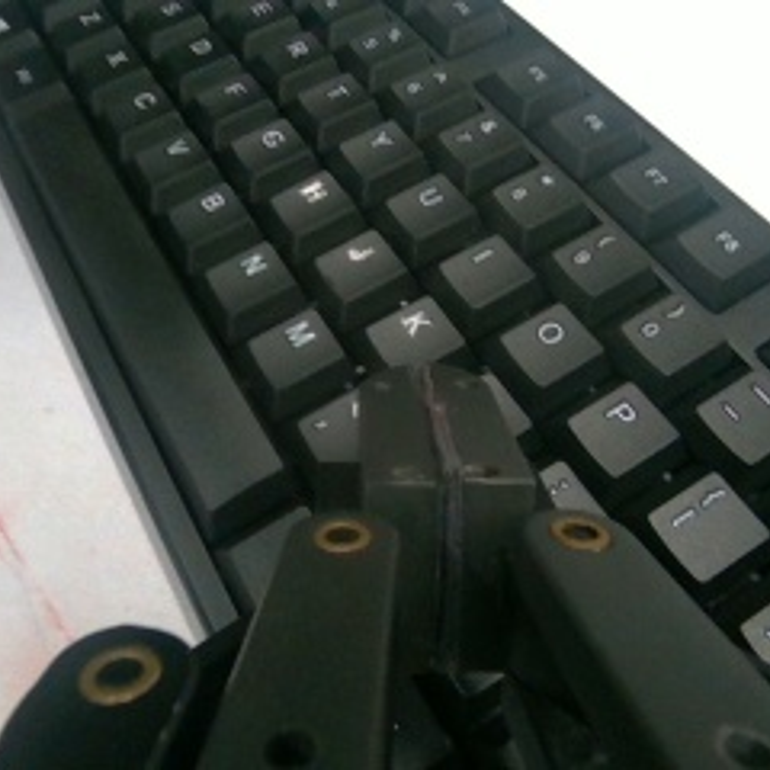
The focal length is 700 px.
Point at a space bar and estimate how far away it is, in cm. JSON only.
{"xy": [226, 463], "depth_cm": 11.7}
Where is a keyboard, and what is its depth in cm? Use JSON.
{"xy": [338, 190], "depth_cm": 14.1}
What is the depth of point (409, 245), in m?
0.135
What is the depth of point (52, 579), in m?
0.127
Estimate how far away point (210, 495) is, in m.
0.114
